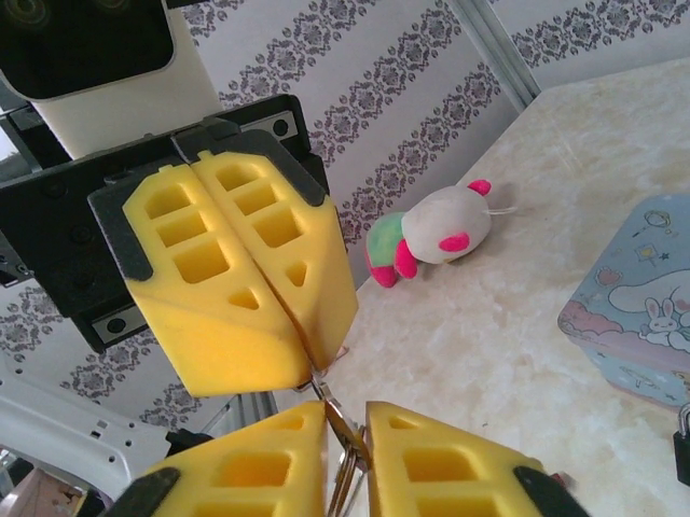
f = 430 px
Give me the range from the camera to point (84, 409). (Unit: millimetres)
~392 mm

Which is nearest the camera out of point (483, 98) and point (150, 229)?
point (150, 229)

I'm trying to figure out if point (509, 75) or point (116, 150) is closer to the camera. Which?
point (116, 150)

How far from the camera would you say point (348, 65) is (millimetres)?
~708 mm

